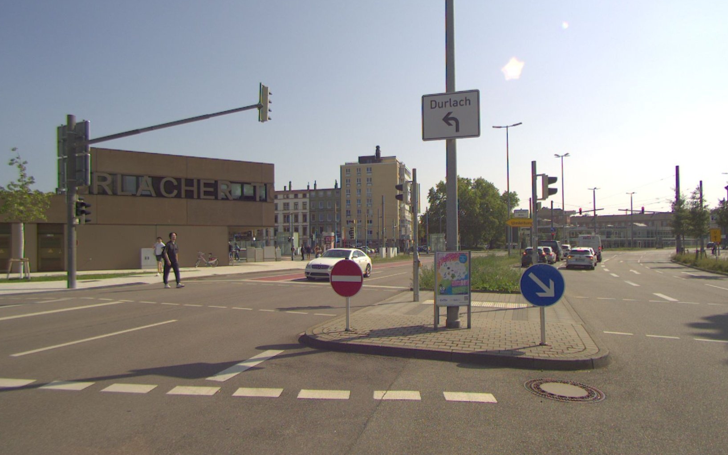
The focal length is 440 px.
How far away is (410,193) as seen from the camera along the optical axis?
12024 mm

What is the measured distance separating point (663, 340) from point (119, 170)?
30.1 m

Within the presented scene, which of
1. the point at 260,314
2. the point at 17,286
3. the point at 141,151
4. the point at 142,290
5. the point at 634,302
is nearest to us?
the point at 260,314

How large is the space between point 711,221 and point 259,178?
33.1m

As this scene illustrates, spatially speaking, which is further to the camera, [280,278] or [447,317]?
[280,278]

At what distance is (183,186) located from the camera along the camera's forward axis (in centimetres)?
3050

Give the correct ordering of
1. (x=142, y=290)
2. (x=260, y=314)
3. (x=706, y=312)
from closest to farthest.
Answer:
(x=260, y=314)
(x=706, y=312)
(x=142, y=290)

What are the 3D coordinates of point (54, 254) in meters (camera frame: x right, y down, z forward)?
(-18.99, 1.62, 26.54)

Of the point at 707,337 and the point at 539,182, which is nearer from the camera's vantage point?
the point at 707,337

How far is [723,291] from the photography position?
14.8 meters

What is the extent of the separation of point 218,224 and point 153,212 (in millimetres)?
4374

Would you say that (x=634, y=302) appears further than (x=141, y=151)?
No

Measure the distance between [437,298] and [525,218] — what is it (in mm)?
13173

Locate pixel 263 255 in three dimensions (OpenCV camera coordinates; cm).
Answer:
(-978, 262, 4228)

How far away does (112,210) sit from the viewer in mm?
27947

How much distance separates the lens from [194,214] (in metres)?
30.7

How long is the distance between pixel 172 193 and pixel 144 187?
6.05 feet

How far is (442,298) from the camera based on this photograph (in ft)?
23.8

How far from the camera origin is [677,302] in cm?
1173

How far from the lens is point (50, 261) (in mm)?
26406

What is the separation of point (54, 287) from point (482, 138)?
15.5 metres

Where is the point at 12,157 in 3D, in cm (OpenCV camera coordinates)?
(-1610, -308, 1984)

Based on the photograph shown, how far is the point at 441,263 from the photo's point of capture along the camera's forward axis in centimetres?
731
